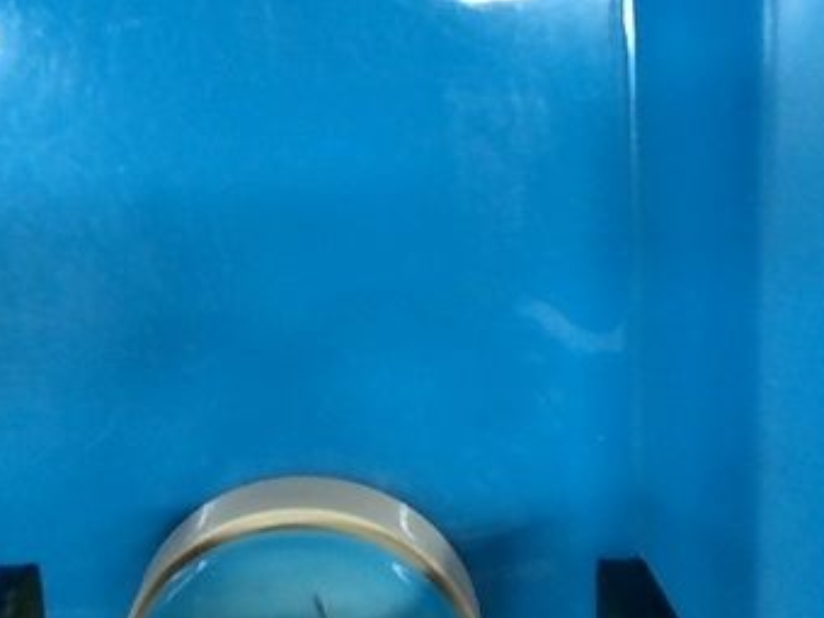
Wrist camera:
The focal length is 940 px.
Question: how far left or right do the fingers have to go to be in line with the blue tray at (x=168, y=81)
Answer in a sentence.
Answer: Taken left-right from the claw, the blue tray is located 2.5 cm left.

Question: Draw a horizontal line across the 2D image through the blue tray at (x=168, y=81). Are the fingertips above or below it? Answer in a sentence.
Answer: In the 2D image, the fingertips are below the blue tray at (x=168, y=81).

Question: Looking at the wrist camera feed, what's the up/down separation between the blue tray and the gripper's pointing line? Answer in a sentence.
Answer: On the wrist cam picture, the blue tray is away from where the fingers aim, vertically, by 8.6 cm up.

